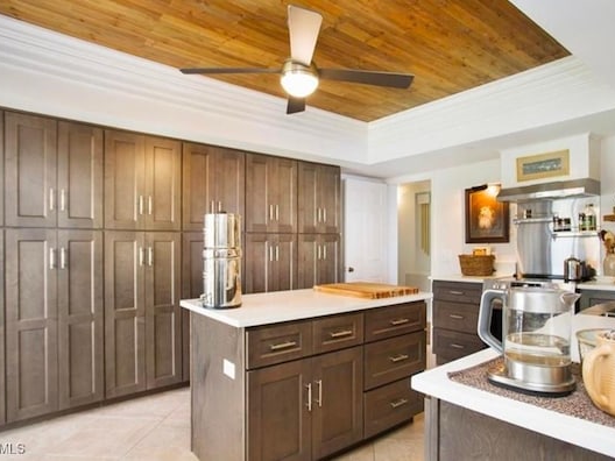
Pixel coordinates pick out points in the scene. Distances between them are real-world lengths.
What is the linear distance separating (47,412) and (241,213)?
7.21ft

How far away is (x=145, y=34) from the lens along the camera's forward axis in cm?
264

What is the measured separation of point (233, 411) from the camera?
1939 mm

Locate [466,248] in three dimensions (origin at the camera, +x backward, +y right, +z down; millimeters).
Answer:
(-4735, 1977, 224)

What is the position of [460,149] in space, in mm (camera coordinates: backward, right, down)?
(-3925, 1578, -833)

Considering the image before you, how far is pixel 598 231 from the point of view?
11.4 ft

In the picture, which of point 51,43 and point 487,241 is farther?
point 487,241

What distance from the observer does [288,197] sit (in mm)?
4276

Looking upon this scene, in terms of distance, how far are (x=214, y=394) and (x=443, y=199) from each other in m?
3.91

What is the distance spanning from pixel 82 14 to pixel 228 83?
1.22 m

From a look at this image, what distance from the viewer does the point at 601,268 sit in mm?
3427

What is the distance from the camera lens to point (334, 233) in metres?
4.72

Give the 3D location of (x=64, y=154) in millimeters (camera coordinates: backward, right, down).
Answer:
(-2987, -1829, -576)

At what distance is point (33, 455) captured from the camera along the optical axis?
244 centimetres

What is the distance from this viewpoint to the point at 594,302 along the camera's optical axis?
3.07 m

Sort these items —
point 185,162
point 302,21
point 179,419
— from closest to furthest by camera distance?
point 302,21
point 179,419
point 185,162

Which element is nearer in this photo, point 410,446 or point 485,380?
point 485,380

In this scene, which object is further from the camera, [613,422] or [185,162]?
[185,162]

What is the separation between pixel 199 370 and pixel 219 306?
17.6 inches

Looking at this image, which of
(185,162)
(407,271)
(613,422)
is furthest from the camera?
(407,271)

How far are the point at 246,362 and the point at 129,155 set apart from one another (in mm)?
2235

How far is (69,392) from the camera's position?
2978 millimetres

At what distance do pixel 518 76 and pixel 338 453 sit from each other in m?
3.16
